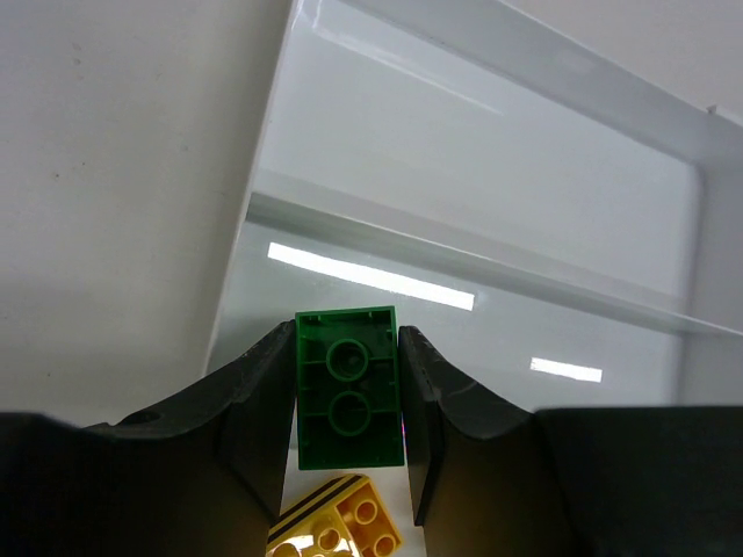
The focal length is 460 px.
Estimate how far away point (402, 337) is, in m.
0.136
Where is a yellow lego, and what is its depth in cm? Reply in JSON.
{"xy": [344, 528], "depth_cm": 16.3}
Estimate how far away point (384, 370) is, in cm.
13.9
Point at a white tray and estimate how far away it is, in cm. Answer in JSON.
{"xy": [466, 251], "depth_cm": 20.9}
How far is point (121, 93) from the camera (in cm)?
16.1
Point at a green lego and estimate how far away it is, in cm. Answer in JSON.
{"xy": [348, 389], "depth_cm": 13.8}
